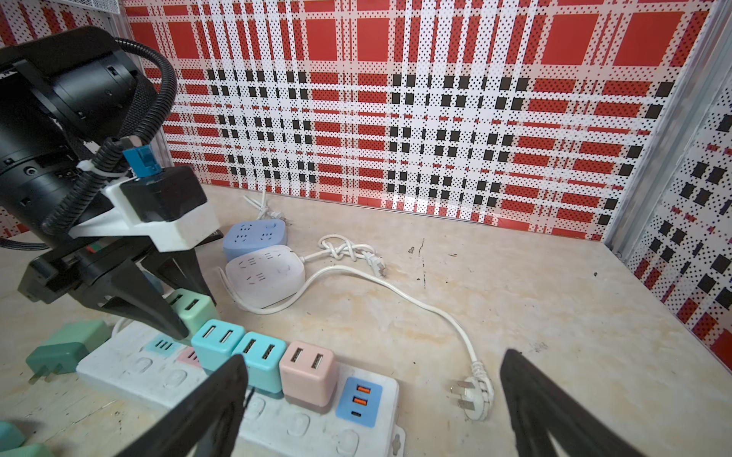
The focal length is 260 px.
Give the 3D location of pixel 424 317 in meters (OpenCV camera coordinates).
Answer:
(0.072, 0.119, 0.346)

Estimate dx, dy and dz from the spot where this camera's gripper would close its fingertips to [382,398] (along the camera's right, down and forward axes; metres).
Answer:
(0.012, 0.094, 0.129)

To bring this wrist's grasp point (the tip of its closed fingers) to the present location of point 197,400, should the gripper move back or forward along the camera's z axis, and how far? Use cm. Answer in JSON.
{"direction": "back", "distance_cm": 2.4}

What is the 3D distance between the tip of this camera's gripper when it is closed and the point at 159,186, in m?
0.15

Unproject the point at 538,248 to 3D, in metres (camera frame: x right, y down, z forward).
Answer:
(0.327, 0.047, 0.500)

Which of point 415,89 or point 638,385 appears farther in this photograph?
point 415,89

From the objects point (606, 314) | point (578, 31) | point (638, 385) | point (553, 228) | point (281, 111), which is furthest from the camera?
point (281, 111)

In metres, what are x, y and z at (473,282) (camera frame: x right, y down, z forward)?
(0.164, 0.089, 0.408)

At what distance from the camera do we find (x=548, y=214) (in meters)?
0.58

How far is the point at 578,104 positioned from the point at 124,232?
686 mm

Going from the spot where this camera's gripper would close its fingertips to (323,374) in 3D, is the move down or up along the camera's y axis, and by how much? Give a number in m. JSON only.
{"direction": "down", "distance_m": 0.059}

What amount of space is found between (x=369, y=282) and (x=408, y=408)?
17.9 centimetres

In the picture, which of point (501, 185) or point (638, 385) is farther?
point (501, 185)

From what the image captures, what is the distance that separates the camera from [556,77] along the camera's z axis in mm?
485

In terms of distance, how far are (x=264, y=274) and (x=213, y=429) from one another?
0.30 metres

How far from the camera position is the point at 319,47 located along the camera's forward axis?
22.35 inches

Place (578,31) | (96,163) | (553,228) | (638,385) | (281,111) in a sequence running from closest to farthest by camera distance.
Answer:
(96,163), (638,385), (578,31), (553,228), (281,111)

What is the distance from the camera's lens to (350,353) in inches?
11.63

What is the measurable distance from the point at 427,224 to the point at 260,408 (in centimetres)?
44.6

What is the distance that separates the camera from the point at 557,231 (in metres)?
0.59

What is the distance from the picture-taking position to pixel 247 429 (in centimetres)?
20.2

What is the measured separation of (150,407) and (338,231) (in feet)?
1.19

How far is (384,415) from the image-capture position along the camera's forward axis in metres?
0.21

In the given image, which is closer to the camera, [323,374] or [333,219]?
[323,374]

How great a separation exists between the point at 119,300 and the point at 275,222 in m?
0.29

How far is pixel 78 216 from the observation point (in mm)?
166

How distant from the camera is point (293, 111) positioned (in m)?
0.65
